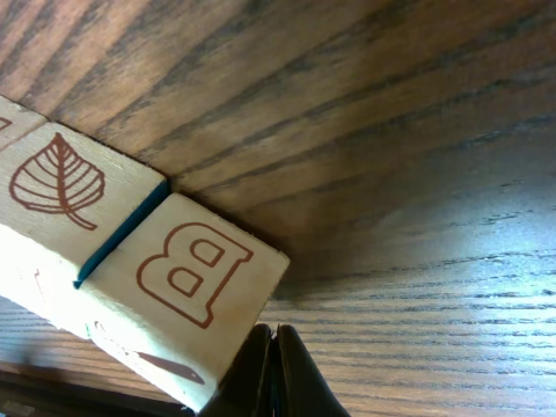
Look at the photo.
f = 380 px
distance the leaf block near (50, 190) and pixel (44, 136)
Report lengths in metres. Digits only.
0.015
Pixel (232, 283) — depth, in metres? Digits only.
0.079
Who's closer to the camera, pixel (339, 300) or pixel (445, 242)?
pixel (445, 242)
